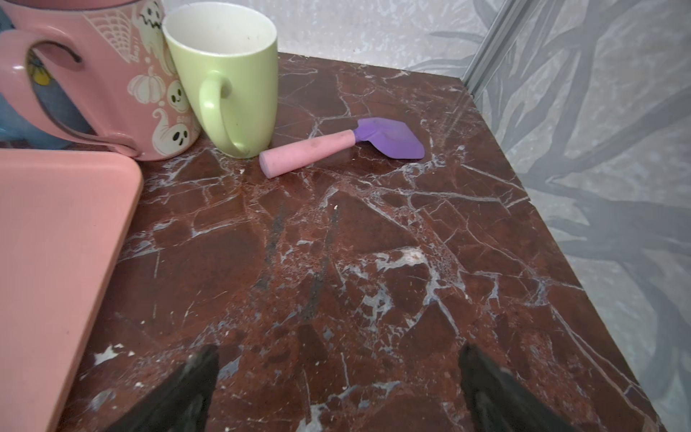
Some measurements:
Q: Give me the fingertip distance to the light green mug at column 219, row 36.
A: 26 cm.
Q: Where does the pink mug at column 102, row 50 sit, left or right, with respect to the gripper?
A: Left.
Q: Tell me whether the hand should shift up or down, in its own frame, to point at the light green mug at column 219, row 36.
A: Up.
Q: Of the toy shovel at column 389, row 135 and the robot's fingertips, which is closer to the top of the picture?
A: The toy shovel at column 389, row 135.
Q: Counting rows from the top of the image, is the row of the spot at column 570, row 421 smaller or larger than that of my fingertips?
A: Larger.
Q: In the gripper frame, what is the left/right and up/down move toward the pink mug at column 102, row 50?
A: Left 15 cm and up 11 cm.
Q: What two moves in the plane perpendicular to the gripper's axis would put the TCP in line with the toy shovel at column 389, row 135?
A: Right 6 cm and up 4 cm.
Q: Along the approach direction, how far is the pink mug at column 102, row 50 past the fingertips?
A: 12 cm.
